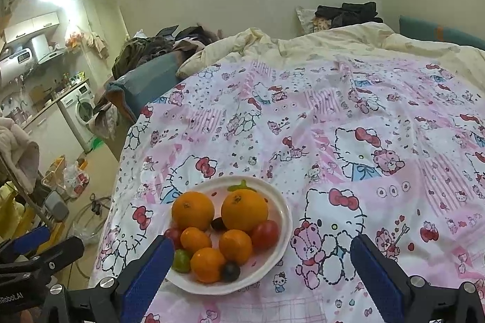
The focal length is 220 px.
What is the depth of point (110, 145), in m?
0.797
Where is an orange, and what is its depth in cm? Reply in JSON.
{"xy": [192, 209], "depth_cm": 27.8}
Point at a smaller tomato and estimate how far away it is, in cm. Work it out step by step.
Location: (265, 234)
Edge pixels: (251, 241), (279, 228)
Span in the image = √((279 − 251)² + (241 − 228)²) = 31 px
True span ≈ 3.7 cm
Depth = focal length × true span ÷ span in the image = 220 × 3.7 ÷ 31 = 26.3 cm
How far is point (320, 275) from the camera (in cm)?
21.5
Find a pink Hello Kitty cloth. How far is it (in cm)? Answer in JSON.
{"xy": [393, 151], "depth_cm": 31.6}
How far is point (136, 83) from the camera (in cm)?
48.7
